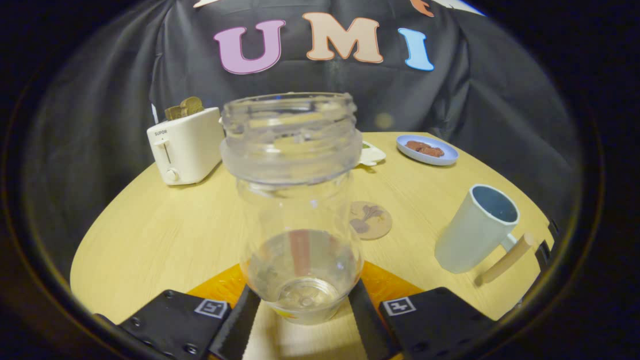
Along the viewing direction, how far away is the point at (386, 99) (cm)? That's 73.5 cm.
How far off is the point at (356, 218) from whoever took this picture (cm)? 26.7 cm, roughly.
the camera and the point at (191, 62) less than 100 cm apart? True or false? True
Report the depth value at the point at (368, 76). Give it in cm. The point at (368, 76) sits about 67.3 cm away.
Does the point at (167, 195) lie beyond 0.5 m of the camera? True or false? False
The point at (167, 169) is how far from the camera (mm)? Somewhere near 310 mm.
